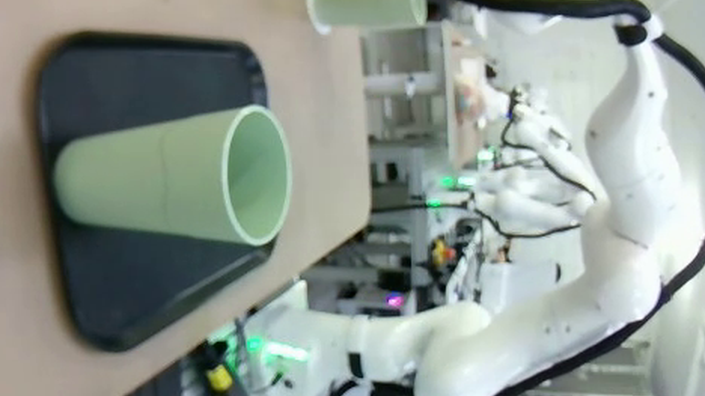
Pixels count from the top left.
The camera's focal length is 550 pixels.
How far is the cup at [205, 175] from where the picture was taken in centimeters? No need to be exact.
31 centimeters
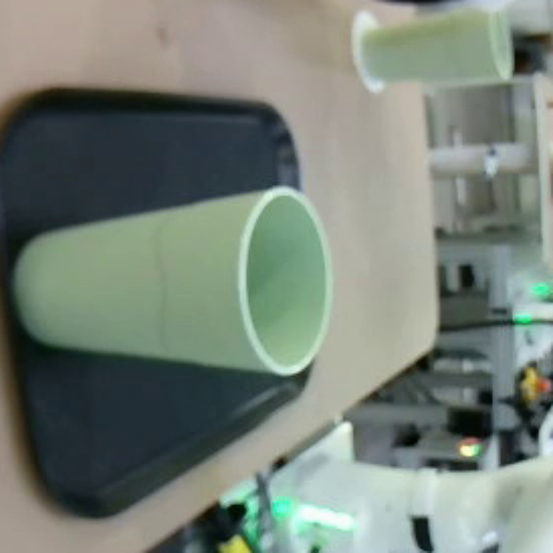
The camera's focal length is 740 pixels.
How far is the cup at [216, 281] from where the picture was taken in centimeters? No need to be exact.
31 centimeters
